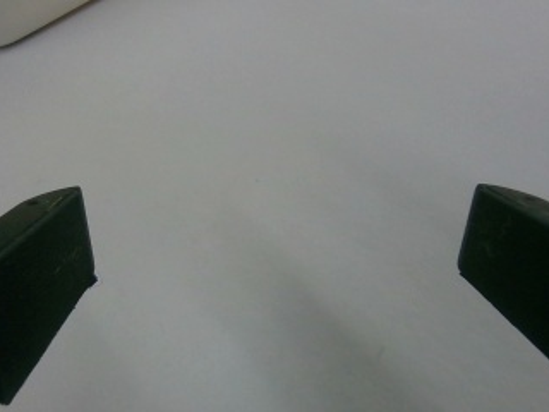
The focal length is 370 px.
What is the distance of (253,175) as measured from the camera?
20.3cm

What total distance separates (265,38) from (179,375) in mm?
233

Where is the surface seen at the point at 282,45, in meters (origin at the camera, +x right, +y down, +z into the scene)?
(0.005, -0.115, 0.268)

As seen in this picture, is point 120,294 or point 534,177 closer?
point 120,294

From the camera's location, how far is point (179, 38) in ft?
0.937

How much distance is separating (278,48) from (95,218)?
17.2 cm

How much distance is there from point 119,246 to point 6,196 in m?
0.086

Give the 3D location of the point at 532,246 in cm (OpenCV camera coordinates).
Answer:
(5.0, 0.8, 7.6)

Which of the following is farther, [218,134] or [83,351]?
[218,134]

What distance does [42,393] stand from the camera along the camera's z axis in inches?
5.79

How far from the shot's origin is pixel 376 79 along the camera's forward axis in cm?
24.0

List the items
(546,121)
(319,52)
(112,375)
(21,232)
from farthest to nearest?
(319,52), (546,121), (112,375), (21,232)

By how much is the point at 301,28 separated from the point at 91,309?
0.778ft

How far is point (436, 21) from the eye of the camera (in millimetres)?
270

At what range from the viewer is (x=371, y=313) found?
15.8cm

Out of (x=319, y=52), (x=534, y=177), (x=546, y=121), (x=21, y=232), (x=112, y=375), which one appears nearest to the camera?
(x=21, y=232)

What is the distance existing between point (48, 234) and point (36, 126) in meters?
0.214

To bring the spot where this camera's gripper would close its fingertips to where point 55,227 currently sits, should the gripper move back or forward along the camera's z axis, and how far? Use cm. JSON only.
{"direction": "back", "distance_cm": 4.0}

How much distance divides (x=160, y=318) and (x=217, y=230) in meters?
0.049

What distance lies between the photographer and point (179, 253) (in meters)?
0.179

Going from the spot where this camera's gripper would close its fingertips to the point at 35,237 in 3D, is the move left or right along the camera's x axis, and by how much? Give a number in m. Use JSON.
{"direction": "left", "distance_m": 0.046}

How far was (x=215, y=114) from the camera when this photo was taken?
23.3cm

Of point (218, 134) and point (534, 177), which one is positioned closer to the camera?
point (534, 177)

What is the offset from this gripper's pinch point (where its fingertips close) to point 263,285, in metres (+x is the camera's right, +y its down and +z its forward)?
(-0.006, 0.029, 0.055)

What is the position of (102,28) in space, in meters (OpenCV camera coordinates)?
(-0.146, -0.151, 0.304)

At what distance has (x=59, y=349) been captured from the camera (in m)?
0.157

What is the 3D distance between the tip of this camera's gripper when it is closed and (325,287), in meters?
0.064
